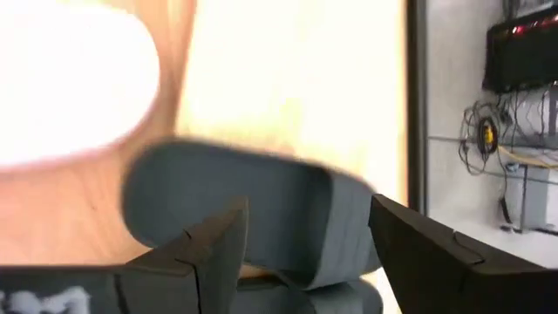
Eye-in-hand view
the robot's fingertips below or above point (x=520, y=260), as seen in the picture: Above.
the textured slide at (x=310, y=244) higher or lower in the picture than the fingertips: Lower.
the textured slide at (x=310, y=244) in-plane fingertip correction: 1 centimetre right, 8 centimetres down.
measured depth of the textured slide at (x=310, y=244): 22 centimetres.
